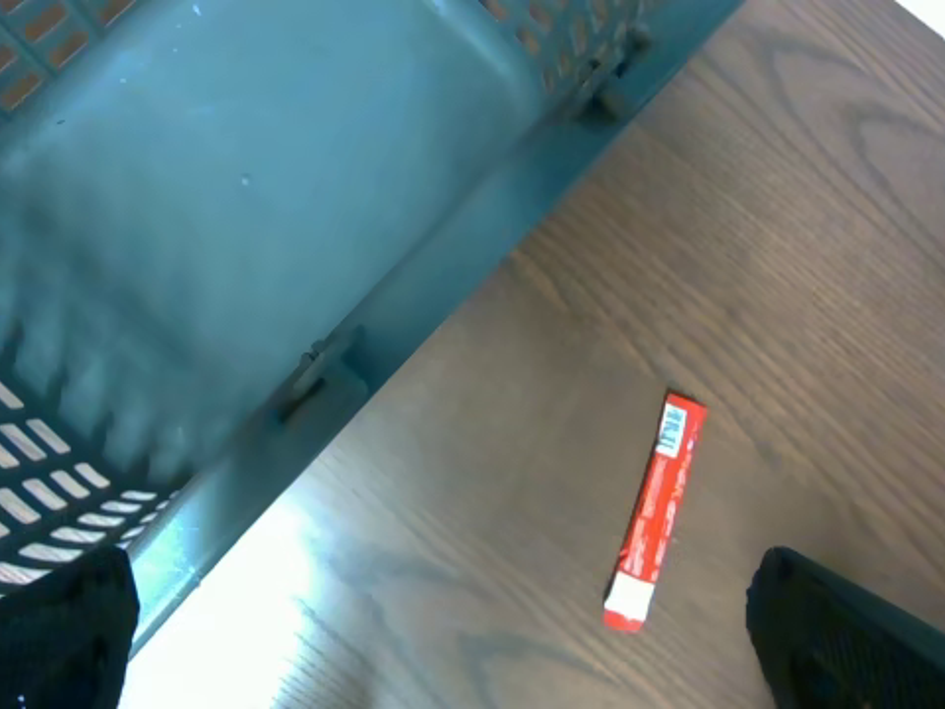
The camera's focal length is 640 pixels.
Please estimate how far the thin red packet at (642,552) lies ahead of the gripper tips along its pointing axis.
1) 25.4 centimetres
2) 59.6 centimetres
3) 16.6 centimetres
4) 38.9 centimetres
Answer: 1
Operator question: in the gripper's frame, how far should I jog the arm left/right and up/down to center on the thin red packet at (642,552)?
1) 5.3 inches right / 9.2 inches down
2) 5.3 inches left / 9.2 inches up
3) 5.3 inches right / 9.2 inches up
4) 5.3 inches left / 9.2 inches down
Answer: 1
